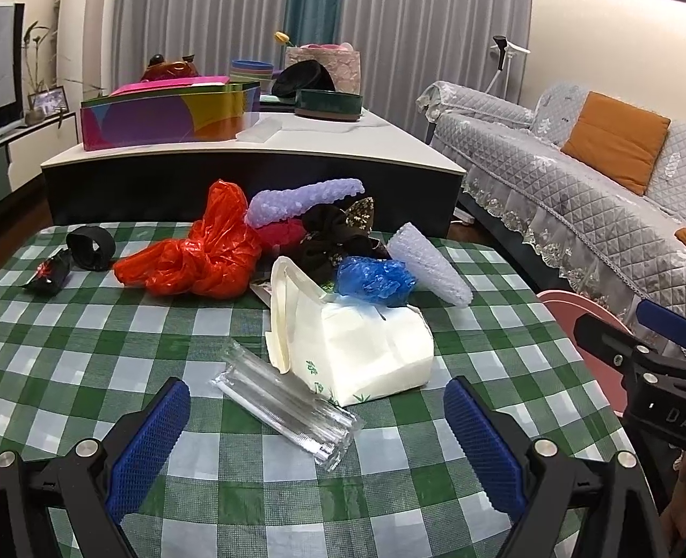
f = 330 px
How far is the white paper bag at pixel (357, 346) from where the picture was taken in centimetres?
~23.5 cm

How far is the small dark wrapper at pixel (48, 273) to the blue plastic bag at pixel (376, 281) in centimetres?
~31.9 cm

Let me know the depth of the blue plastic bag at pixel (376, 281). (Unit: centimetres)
~24.2 cm

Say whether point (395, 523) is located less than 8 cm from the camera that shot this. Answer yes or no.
no

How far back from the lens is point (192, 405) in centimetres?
~18.9 cm

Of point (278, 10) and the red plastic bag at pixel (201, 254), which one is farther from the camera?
point (278, 10)

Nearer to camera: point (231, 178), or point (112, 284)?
point (112, 284)

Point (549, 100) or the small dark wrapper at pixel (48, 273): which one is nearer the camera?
the small dark wrapper at pixel (48, 273)

